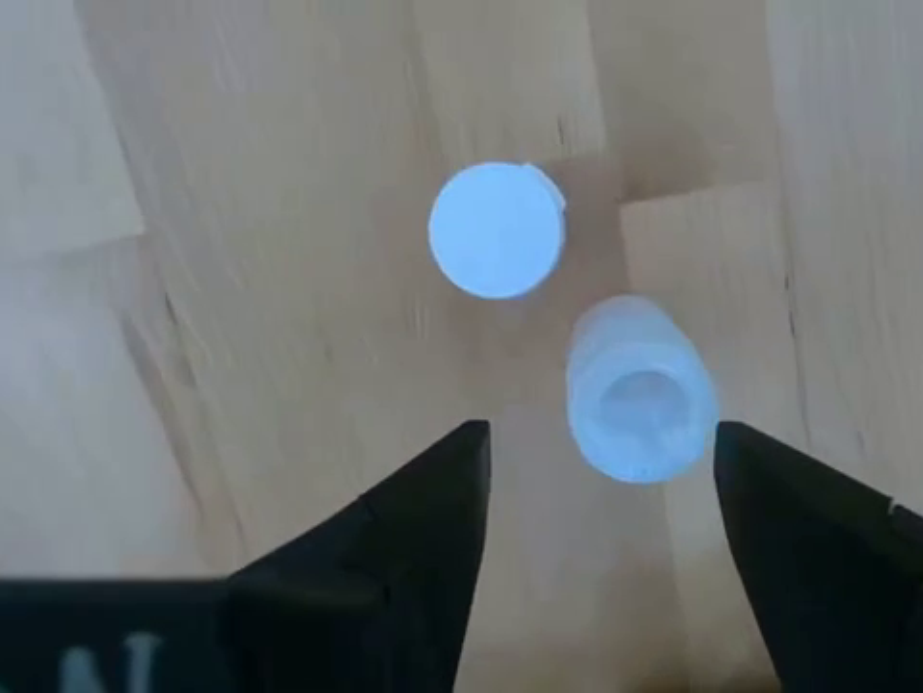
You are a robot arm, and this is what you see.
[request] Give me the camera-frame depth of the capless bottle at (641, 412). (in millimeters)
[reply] Approx. 128 millimeters
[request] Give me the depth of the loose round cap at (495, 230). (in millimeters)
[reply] Approx. 120 millimeters
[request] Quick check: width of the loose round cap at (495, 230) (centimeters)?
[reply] Approx. 2.7 centimeters
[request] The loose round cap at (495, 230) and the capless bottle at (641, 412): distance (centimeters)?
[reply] Approx. 4.7 centimeters
